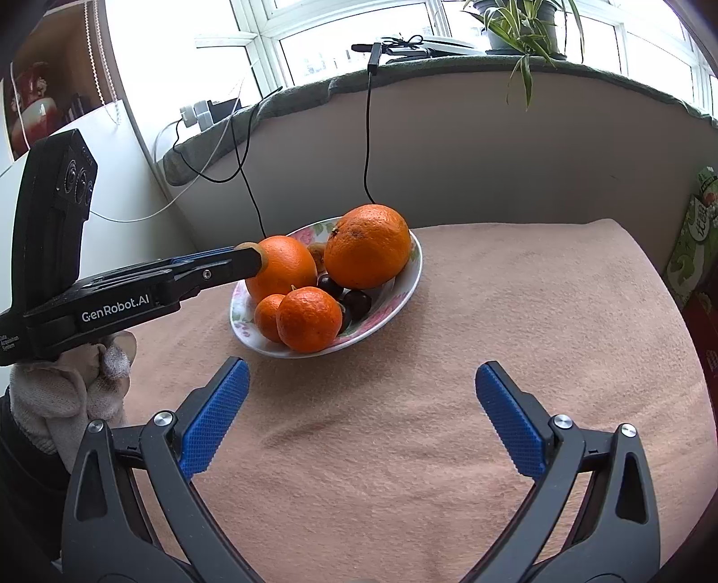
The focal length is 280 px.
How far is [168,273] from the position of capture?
0.325ft

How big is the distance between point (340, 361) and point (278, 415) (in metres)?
0.062

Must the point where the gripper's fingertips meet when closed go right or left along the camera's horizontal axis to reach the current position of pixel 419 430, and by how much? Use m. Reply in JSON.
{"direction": "right", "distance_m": 0.034}

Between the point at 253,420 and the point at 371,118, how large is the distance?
1.278 feet

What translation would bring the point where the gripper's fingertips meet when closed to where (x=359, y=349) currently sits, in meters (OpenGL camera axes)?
(-0.002, -0.013, -0.075)

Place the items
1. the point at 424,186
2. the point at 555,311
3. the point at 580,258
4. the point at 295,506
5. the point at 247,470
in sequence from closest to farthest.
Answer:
the point at 295,506 → the point at 247,470 → the point at 555,311 → the point at 580,258 → the point at 424,186

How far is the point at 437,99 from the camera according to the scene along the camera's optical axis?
30.8cm

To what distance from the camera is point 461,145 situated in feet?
1.131

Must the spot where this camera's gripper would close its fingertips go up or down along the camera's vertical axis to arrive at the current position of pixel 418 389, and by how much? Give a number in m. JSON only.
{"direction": "down", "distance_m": 0.032}

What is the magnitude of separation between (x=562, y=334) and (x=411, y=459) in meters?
0.136

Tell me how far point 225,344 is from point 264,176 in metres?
0.313

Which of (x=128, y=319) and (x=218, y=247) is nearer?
(x=128, y=319)

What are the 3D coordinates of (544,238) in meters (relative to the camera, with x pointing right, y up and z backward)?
(0.190, 0.046, -0.237)

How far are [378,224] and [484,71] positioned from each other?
11.76 inches

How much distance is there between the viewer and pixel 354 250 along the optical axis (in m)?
0.193

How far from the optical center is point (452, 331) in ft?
0.634

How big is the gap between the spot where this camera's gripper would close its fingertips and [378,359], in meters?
0.067

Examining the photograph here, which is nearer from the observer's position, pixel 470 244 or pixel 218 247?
pixel 470 244

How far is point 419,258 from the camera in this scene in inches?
8.35

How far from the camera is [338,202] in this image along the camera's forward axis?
445mm

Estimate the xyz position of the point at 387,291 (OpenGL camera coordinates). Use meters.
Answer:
(0.021, -0.006, -0.218)

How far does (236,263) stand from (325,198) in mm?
321

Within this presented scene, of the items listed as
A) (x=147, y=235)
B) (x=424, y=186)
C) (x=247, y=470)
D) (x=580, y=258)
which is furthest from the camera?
(x=147, y=235)

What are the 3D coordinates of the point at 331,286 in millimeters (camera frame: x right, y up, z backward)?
(-25, -3, -235)

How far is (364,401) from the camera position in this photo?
0.169 metres

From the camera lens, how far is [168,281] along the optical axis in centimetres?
9.8

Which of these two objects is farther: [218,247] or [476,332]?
[218,247]
